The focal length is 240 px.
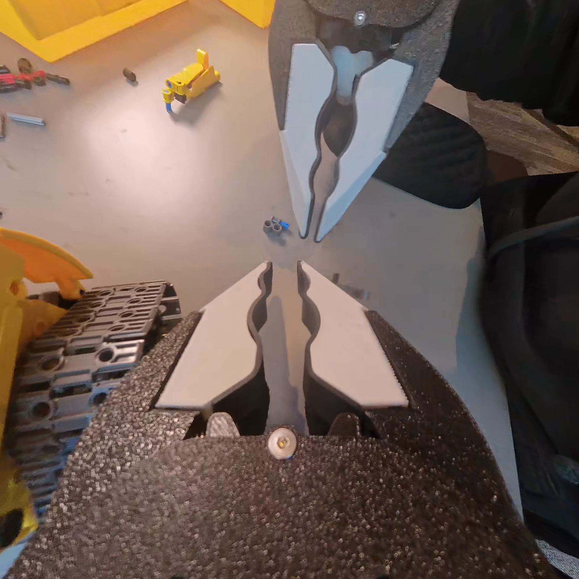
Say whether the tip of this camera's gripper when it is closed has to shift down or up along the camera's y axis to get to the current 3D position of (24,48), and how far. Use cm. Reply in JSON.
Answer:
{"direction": "up", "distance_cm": 20.3}

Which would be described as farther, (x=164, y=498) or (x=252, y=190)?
(x=252, y=190)

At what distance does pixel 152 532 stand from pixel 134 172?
0.235 metres

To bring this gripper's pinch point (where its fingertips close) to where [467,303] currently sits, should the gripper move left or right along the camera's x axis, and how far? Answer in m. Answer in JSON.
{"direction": "right", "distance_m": 0.161}

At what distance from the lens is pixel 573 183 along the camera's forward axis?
0.199m

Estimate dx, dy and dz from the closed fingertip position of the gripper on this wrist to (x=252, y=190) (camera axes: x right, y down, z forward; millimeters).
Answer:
(-33, -74, 64)

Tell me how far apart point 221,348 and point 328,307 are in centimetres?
4.4

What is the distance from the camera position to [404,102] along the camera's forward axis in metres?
0.131

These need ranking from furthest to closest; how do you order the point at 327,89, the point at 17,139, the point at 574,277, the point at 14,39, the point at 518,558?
the point at 14,39 → the point at 17,139 → the point at 574,277 → the point at 327,89 → the point at 518,558

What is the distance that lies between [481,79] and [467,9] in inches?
2.65

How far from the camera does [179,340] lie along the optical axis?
8.2cm

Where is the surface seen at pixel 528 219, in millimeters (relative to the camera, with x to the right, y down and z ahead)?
(223, -65, 227)

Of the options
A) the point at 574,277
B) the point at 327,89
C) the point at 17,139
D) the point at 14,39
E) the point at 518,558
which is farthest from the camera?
the point at 14,39

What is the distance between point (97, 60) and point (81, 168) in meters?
0.131

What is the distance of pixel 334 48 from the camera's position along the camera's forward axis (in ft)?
0.476

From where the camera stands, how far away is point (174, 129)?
22.2 centimetres

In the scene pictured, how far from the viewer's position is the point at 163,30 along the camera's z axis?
10.41 inches

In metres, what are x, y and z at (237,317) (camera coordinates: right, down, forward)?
(-0.020, 0.011, 0.093)

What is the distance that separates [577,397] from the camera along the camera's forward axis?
5.78 inches

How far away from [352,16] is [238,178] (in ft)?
0.424

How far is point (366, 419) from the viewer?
2.44 inches

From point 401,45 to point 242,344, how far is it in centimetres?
16.6

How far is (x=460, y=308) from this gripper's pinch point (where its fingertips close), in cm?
16.7

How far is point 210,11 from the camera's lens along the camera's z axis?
0.955 ft

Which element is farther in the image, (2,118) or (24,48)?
(24,48)

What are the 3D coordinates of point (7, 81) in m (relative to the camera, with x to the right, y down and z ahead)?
(-0.231, -0.170, 0.199)

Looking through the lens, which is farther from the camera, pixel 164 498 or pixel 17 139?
pixel 17 139
